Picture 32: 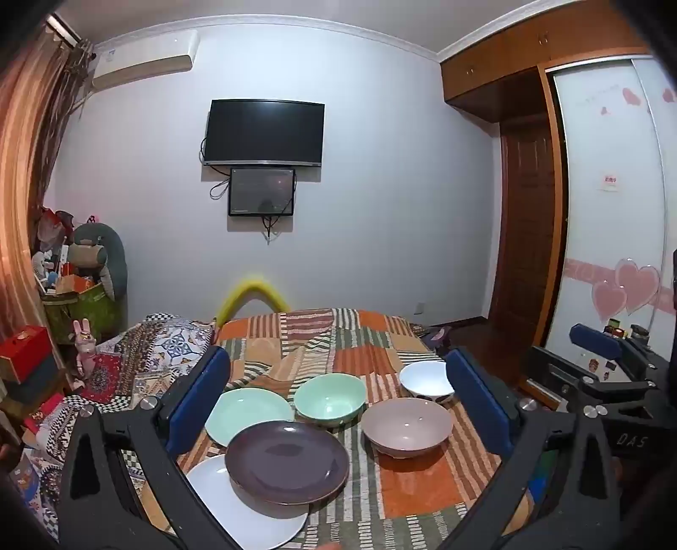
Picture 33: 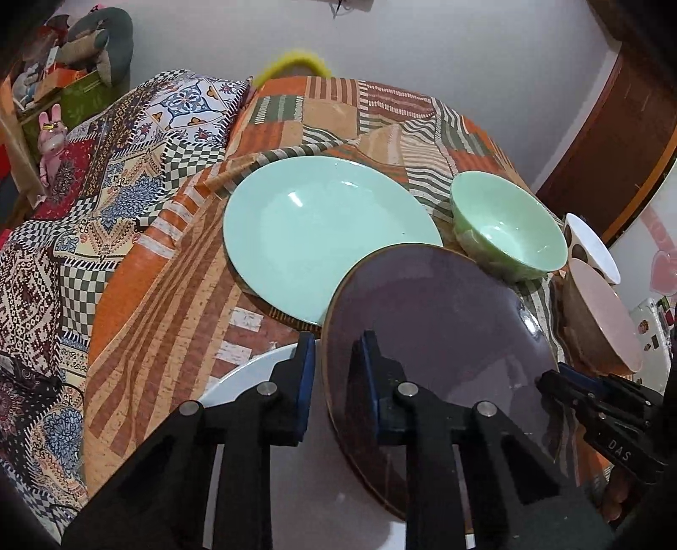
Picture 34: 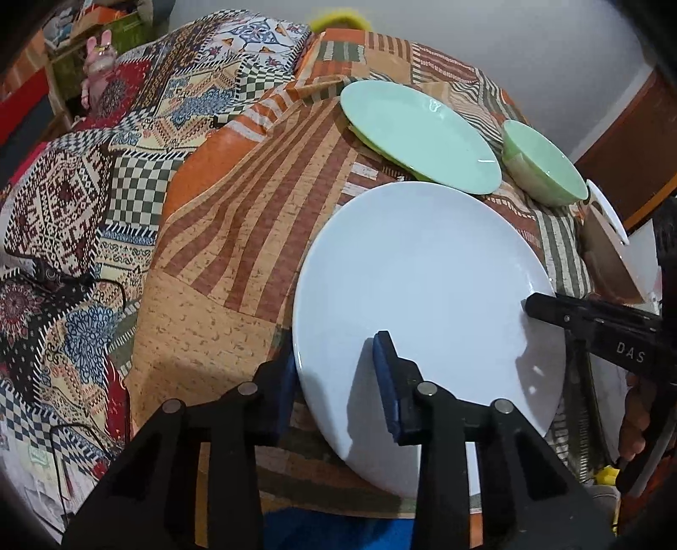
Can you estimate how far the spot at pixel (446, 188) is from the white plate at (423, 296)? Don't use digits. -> eighty-one millimetres
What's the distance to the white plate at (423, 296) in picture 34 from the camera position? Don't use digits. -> one hundred forty-one millimetres
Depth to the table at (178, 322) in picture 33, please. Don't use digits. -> one hundred fifty millimetres
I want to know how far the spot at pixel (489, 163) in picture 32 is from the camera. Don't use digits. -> two thousand twenty-one millimetres
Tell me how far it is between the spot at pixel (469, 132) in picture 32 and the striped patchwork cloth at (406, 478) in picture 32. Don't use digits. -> two thousand four hundred ninety-six millimetres
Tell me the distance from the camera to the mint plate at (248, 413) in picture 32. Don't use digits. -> four hundred sixty-one millimetres
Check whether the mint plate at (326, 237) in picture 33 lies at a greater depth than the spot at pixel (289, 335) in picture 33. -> yes
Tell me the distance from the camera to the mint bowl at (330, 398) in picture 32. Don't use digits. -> five hundred eight millimetres
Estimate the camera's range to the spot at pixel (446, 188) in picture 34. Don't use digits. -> one hundred sixty-four millimetres
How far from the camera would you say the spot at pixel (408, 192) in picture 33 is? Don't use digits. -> two hundred seventy-one millimetres
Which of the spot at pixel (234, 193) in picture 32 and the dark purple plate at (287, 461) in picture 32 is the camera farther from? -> the spot at pixel (234, 193) in picture 32
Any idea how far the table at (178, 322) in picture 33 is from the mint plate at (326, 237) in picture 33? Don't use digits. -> one hundred thirty-two millimetres
